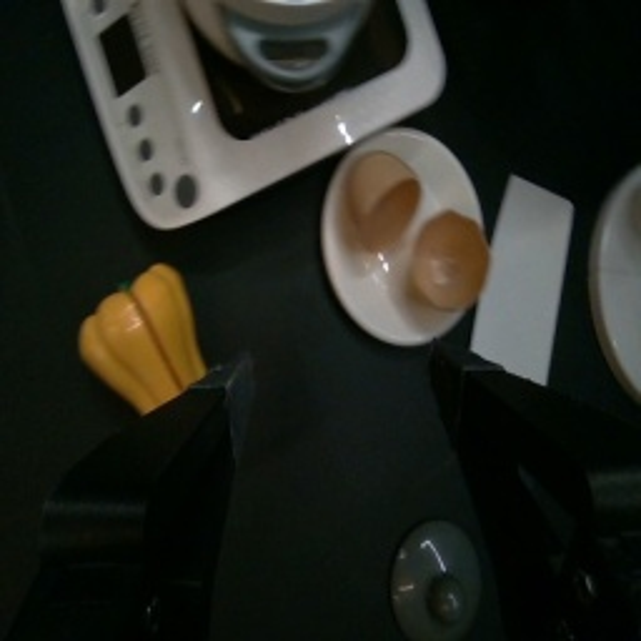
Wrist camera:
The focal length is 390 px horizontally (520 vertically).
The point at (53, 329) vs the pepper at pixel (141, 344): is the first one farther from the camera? Yes.
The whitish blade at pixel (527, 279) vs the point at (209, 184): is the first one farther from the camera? Yes.
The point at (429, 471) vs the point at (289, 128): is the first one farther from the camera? Yes.
